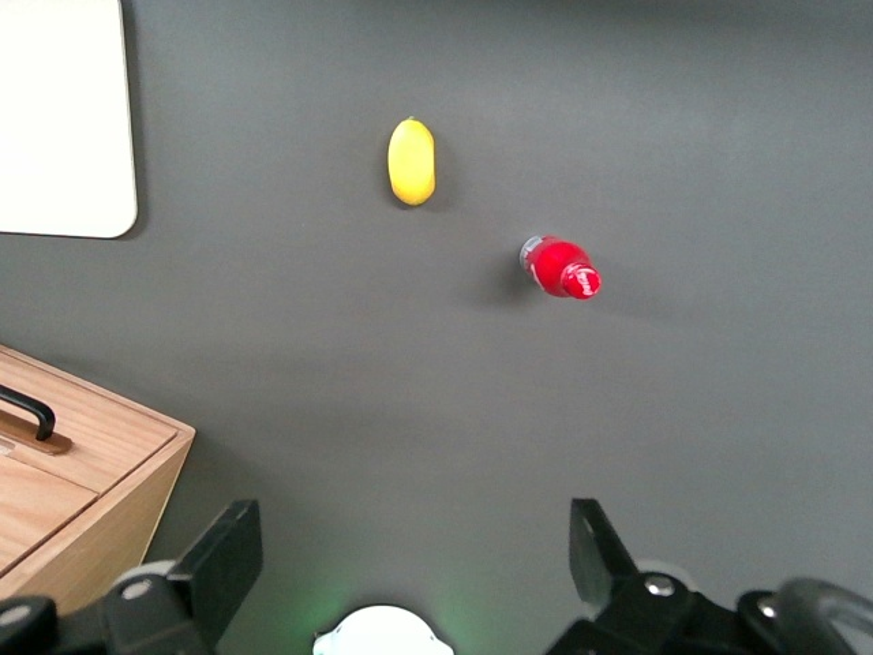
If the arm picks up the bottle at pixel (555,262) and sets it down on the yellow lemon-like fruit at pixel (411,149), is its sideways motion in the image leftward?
yes
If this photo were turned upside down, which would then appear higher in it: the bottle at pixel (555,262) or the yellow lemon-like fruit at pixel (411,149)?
the bottle
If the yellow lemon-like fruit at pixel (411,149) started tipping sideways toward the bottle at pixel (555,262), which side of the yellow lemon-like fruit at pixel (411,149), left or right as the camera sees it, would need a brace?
right
